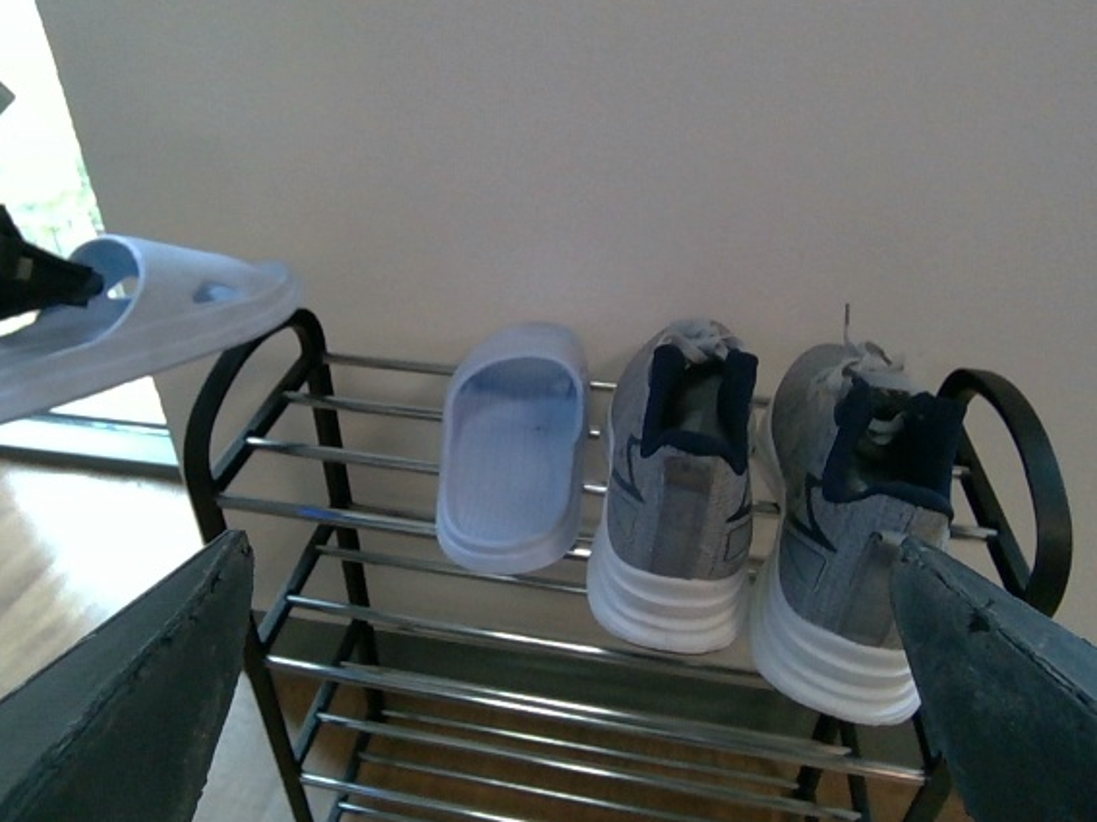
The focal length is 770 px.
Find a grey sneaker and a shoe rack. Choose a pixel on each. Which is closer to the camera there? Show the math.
Grey sneaker: at (666, 573), depth ≈ 36.1 cm
Shoe rack: at (571, 757), depth ≈ 88.5 cm
Depths: 36.1 < 88.5
Closer: grey sneaker
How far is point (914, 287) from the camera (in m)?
0.552
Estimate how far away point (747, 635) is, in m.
0.389
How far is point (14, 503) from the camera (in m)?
1.290
